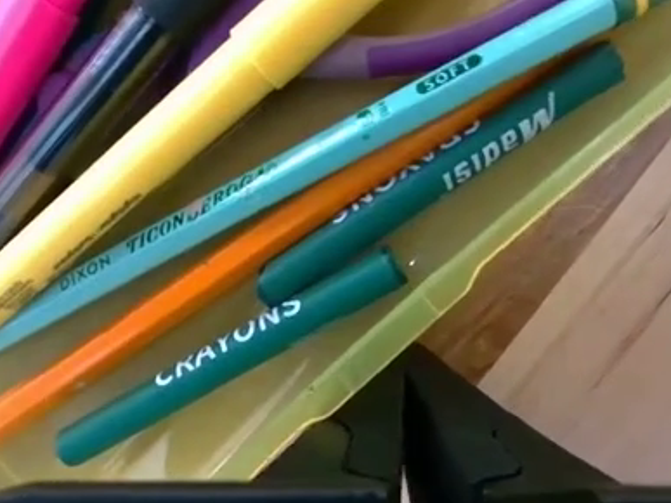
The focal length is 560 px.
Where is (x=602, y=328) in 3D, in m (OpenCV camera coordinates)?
(0.048, 0.014, 0.098)

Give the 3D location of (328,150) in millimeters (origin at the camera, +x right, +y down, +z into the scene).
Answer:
(-1, -16, 90)

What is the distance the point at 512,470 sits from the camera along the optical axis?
59 mm

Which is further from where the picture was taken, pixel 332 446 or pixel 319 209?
pixel 319 209

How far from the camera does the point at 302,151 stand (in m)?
0.090

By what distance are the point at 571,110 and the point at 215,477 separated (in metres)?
0.093

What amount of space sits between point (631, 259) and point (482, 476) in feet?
0.188

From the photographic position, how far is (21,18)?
0.100 metres

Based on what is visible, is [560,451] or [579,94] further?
[579,94]

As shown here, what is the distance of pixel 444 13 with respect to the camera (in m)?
0.094

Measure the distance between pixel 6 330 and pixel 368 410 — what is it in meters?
0.072

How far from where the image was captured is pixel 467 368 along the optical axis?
0.103 meters

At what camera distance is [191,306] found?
0.337ft

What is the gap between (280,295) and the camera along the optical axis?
0.326 feet

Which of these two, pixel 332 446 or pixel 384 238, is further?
pixel 384 238

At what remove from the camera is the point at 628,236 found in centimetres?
9.7

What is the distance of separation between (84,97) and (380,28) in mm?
52

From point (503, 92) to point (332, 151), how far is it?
3.0cm

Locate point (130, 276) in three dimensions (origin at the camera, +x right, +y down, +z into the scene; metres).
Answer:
(-0.036, 0.005, 0.100)

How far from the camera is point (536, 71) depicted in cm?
9.1

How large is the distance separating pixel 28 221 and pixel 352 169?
2.44 inches
